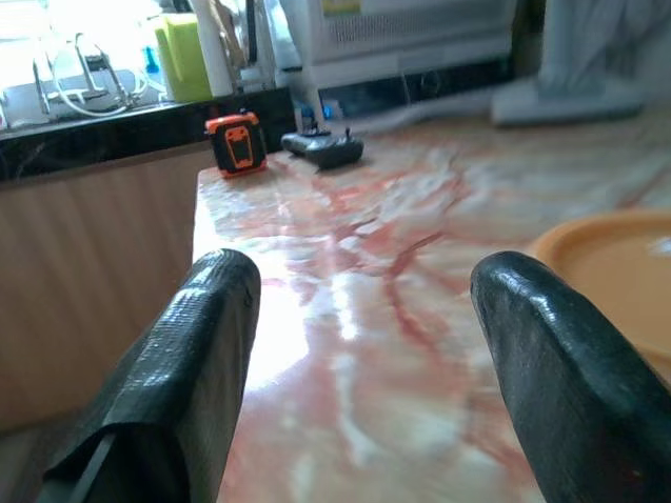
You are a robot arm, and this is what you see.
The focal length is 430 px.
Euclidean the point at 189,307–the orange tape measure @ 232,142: 602 mm
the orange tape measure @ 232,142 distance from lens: 636 mm
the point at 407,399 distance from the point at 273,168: 513 mm
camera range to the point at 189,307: 73 mm
